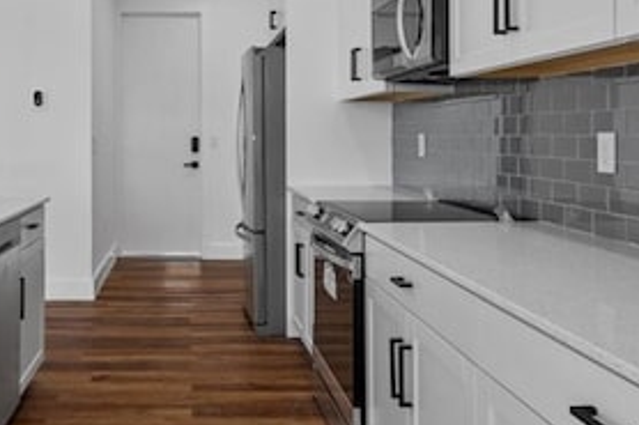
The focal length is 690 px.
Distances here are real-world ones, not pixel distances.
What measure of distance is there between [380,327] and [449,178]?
1.19 metres

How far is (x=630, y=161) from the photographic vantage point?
2.00 m

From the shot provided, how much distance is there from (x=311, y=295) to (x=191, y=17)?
11.7 ft

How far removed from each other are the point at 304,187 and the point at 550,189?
1.63 meters

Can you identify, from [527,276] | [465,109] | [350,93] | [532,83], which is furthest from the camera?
[350,93]

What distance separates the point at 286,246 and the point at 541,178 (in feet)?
6.18

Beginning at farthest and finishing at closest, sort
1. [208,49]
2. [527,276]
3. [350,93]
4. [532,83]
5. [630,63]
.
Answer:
[208,49], [350,93], [532,83], [630,63], [527,276]

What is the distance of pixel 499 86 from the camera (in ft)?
9.19

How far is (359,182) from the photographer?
160 inches

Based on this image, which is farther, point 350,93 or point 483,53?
point 350,93

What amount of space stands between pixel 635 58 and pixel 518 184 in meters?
0.91

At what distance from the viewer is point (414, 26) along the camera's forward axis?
8.03 ft

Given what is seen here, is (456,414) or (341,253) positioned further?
(341,253)

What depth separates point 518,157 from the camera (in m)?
2.67

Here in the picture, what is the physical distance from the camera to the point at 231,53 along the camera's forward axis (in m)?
6.04

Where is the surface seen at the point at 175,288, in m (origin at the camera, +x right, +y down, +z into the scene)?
(-1.10, 0.56, 5.16)

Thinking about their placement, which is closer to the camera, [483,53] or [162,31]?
[483,53]

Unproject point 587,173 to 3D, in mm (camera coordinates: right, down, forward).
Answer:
(765, -133, 2223)

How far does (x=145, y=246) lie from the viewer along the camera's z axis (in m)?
6.30

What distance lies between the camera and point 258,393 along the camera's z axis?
129 inches

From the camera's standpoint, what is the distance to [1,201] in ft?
9.71

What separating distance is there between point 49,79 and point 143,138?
5.92ft

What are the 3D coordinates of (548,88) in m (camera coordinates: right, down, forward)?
(0.73, -0.42, 2.42)
